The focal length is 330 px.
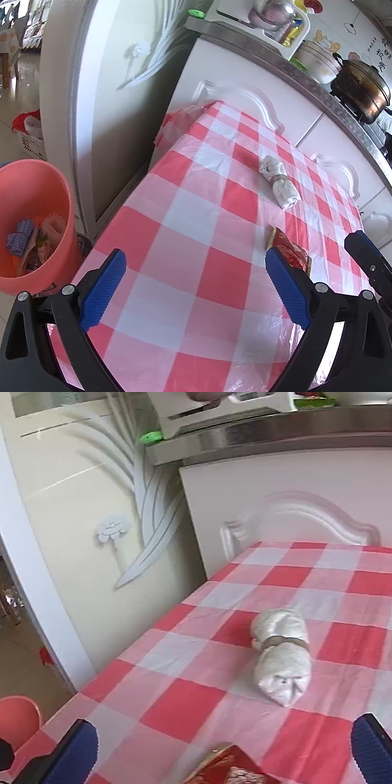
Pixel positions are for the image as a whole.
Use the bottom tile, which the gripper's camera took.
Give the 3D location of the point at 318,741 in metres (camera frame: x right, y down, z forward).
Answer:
(0.080, 0.100, 0.187)

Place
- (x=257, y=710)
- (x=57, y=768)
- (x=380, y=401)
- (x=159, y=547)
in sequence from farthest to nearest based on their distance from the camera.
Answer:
(x=159, y=547), (x=380, y=401), (x=257, y=710), (x=57, y=768)

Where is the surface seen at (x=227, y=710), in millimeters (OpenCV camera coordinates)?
(24, 93, 237)

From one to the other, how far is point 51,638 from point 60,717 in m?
0.221

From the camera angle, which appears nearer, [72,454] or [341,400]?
[341,400]

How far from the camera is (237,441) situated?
453mm

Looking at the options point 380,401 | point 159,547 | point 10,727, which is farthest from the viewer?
point 159,547

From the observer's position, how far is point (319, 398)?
367mm

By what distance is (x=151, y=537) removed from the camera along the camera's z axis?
0.648m

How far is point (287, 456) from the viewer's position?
438 mm

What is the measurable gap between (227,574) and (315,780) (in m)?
0.321

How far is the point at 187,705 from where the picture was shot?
0.834 ft

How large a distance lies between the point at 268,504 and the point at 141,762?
1.364ft

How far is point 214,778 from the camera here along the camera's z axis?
0.169 meters

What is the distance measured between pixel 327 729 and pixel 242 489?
16.17 inches

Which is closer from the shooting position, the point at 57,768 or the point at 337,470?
the point at 57,768

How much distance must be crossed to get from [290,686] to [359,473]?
321 mm

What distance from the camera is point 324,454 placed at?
0.402 m

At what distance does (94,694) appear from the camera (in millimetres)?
299

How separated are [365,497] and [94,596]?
0.474 m

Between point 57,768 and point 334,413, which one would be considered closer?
point 57,768

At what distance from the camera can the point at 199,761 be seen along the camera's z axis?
20.2 cm

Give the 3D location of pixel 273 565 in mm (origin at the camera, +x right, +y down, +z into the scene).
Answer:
(105, -32, 440)
